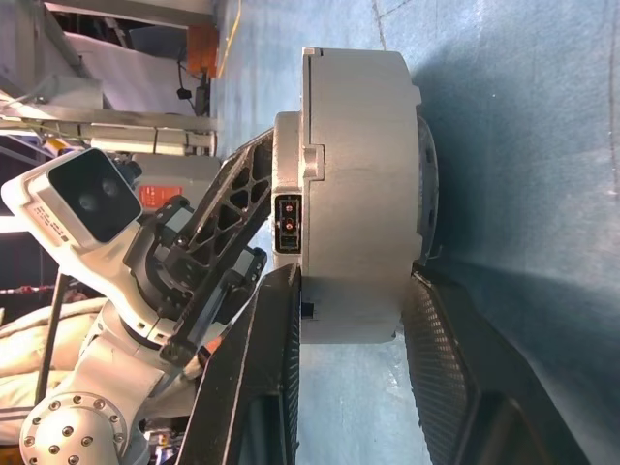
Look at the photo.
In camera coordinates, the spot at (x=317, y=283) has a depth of 89 mm.
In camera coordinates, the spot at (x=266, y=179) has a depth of 141 mm.
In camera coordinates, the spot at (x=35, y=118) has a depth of 795 mm.
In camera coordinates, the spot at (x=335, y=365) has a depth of 202 mm.
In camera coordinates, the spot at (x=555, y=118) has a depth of 81 mm.
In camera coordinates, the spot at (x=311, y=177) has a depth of 85 mm.
